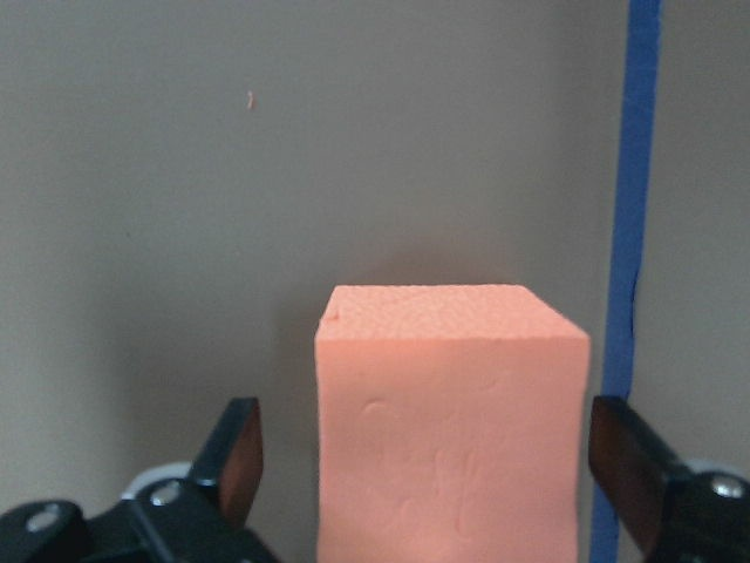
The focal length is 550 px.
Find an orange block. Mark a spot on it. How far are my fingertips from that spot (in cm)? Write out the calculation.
Where the fingertips would meet: at (424, 412), depth ≈ 15.9 cm
Orange block: at (451, 386), depth ≈ 11.8 cm
Ahead = object depth − fingertip depth = 11.8 − 15.9 = -4.1 cm
Right of the fingertips ≈ 0.3 cm
Down from the fingertips ≈ -1.6 cm
Distance = √(ahead² + right² + down²) = √((-4.1)² + 0.3² + (-1.6)²) = 4.4 cm
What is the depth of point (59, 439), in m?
0.185
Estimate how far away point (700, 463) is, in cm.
18.5
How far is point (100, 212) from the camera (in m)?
0.172
